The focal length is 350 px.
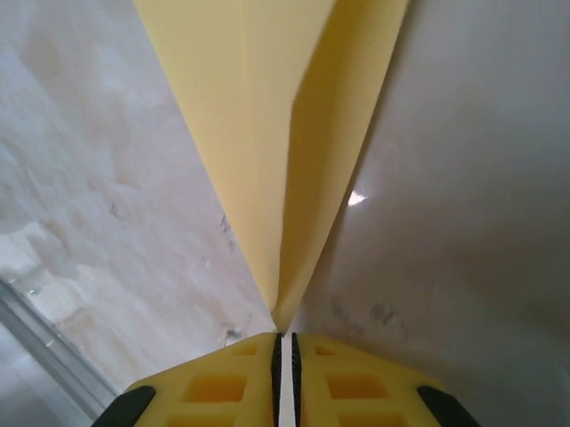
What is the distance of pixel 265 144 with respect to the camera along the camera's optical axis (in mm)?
76

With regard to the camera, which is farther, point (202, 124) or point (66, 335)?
point (66, 335)

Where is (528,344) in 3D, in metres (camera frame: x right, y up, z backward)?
(0.045, -0.024, -0.064)

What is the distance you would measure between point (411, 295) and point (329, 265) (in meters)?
0.02

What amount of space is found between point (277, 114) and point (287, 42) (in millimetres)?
14

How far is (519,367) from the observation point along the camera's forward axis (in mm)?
67

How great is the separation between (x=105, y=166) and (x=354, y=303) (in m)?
0.10

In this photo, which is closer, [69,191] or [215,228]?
[215,228]

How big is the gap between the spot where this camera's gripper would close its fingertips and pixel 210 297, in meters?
0.03

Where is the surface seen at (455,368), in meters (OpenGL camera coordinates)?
(0.036, -0.032, -0.074)

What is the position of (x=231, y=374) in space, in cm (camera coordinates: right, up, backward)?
(-1.1, -3.2, -7.0)

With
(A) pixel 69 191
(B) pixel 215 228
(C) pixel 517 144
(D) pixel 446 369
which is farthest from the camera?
(A) pixel 69 191

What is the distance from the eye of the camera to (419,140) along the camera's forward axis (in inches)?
2.45

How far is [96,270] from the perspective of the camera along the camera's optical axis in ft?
0.51

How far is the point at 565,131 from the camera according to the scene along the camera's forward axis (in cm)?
5.1

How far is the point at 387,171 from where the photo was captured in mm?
67

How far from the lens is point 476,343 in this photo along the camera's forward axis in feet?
0.23

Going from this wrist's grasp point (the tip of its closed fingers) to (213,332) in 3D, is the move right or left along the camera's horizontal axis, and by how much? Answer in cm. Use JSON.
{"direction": "left", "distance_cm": 2.5}

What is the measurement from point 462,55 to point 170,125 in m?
0.07

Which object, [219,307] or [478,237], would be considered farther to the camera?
[219,307]

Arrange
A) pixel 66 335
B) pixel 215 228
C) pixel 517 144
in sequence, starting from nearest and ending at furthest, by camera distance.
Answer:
pixel 517 144 → pixel 215 228 → pixel 66 335

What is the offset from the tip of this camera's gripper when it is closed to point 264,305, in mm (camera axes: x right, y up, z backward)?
(-6, 10, -7)

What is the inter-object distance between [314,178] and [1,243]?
235 mm

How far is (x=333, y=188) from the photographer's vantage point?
0.235ft

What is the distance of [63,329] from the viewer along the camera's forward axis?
0.683 feet

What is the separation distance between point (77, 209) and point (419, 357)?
0.451 feet

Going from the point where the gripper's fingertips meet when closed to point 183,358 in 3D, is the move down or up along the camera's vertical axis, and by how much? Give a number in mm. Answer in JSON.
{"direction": "down", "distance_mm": 21}
